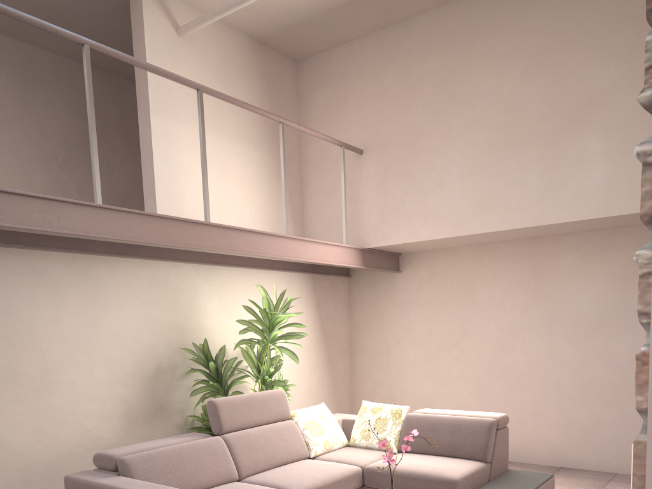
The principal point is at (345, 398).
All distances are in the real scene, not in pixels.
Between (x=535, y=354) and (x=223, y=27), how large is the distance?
4.25 metres

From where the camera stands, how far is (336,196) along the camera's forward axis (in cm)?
606

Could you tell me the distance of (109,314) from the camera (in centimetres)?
443

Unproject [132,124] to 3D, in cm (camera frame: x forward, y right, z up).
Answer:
(652, -241, 310)

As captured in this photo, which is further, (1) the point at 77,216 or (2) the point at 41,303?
(2) the point at 41,303

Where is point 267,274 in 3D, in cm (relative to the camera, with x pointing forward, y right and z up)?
(580, -79, 125)

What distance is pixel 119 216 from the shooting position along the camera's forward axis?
3.69m

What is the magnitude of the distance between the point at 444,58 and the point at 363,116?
945mm

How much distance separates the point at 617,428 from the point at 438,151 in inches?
120

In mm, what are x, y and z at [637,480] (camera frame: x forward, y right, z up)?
(484, 245, -69)

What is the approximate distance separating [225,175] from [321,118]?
1.37 m

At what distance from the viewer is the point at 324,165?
241 inches

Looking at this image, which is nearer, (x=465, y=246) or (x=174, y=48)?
(x=174, y=48)

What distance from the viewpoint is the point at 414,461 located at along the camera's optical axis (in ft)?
14.5

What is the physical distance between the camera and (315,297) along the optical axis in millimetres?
6429

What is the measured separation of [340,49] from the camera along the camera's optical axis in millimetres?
5828

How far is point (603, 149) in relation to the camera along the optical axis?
14.9 ft

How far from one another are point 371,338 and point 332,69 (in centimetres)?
285

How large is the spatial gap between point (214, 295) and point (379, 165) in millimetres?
2113

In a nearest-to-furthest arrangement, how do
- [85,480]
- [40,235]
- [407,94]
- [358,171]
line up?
[85,480]
[40,235]
[407,94]
[358,171]

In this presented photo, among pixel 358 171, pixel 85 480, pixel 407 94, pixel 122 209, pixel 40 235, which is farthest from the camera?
pixel 358 171

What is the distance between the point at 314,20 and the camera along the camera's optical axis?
17.5 feet

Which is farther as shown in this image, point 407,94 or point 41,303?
point 407,94
